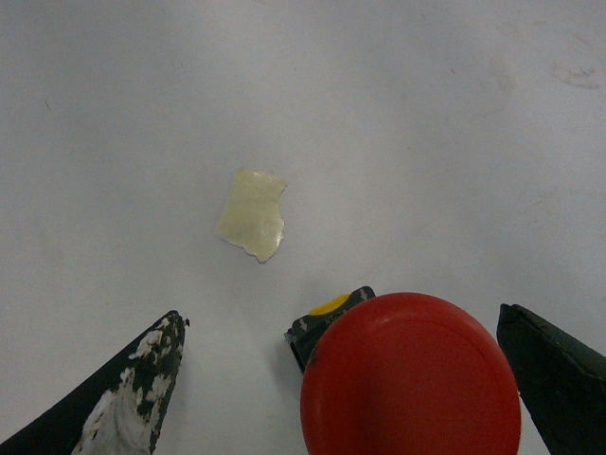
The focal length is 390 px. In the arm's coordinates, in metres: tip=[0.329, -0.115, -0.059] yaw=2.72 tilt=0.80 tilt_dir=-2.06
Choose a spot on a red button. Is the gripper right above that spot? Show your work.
Red button: pixel (412, 378)
Going straight down, the gripper lands at: (345, 319)
Offset right in the picture ≈ 0.006 m
Offset up in the picture ≈ -0.011 m
Picture right, in the arm's axes = (cos(yaw), sin(yaw)) = (cos(2.72), sin(2.72)) = (-0.912, 0.409)
Picture up, in the arm's axes = (-sin(yaw), cos(yaw)) = (-0.409, -0.912)
Move = offset right · picture right + offset up · picture up = 0.006 · (-0.912, 0.409) + (-0.011) · (-0.409, -0.912) = (-0.001, 0.012) m
Target = tip + move = (0.329, -0.115) + (-0.001, 0.012) = (0.328, -0.103) m
Length of the move = √((-0.001)² + 0.012²) = 0.012 m
Lined up (within 0.02 m)? 0.012 < 0.02, so yes
